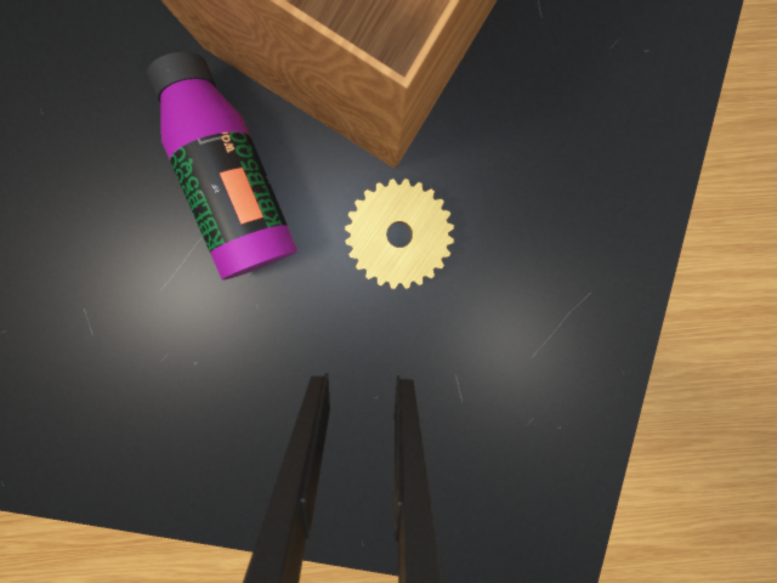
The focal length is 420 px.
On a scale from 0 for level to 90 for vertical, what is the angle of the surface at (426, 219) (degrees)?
About 0 deg.
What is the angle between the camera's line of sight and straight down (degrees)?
About 6 deg.
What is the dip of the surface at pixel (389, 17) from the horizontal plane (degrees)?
About 0 deg.
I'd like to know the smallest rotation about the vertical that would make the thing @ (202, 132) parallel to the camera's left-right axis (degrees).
About 68 deg.
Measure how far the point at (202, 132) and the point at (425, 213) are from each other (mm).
About 120 mm.
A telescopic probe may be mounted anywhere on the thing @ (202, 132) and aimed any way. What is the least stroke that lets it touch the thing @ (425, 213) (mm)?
About 27 mm.
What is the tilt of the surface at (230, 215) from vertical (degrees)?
About 86 deg.
